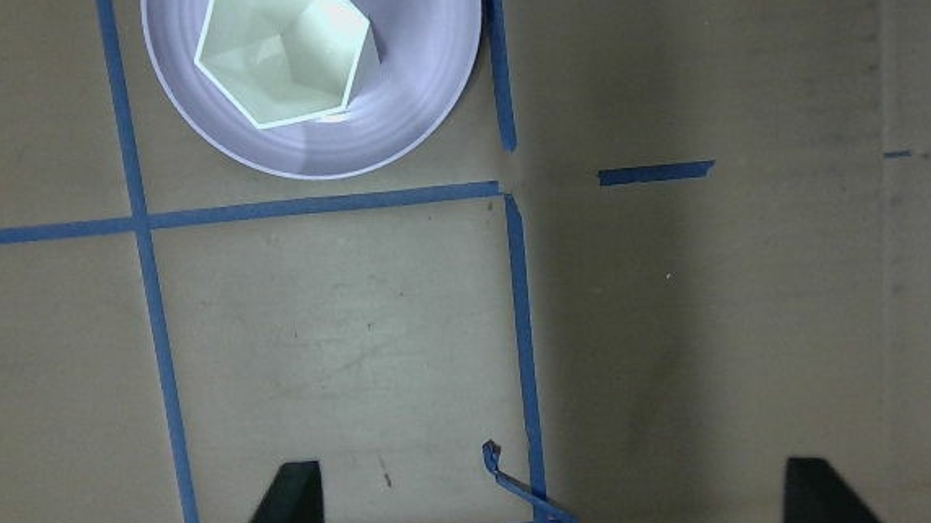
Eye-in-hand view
Which way is the cup from the hand, and how far along each of the hand's axes, in millimeters? Just the number. Positive means right and up and forward. Answer: [-147, 114, 316]
